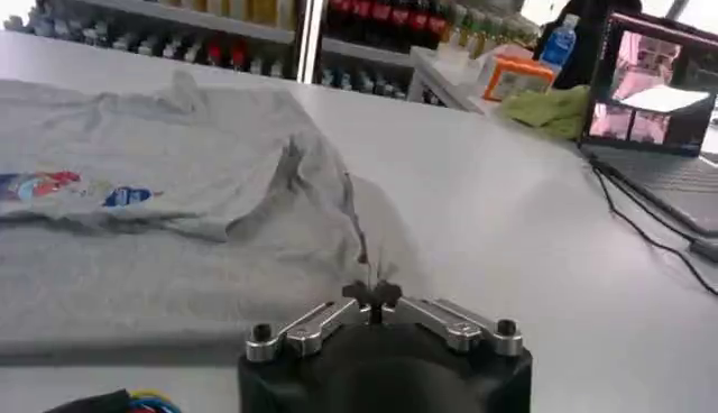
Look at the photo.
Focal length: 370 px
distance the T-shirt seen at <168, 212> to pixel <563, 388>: 31 centimeters
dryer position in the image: No dryer visible
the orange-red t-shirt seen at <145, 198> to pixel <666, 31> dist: Can't see any orange-red t-shirt
